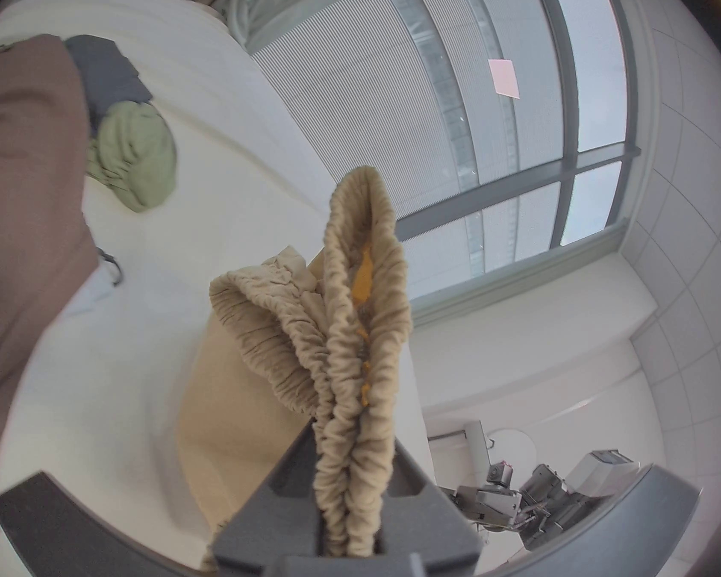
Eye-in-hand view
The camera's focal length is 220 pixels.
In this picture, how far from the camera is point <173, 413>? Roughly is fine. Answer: 13 cm
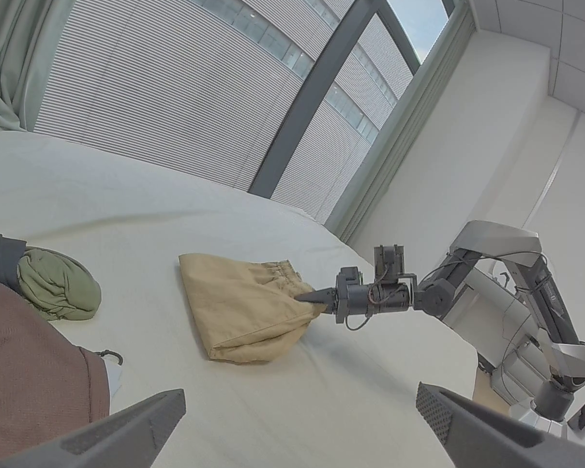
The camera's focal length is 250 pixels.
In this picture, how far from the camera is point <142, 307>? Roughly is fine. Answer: 33 cm
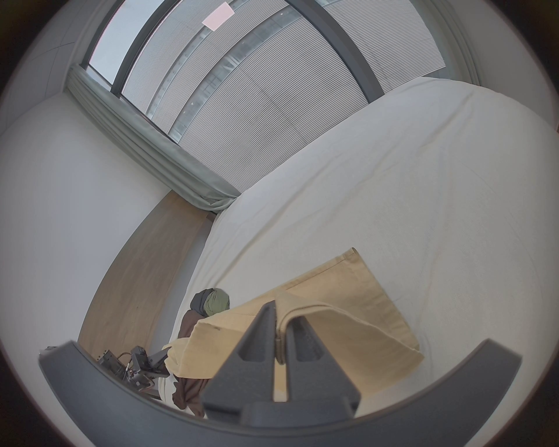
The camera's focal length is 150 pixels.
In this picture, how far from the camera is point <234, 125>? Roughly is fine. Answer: 97 cm
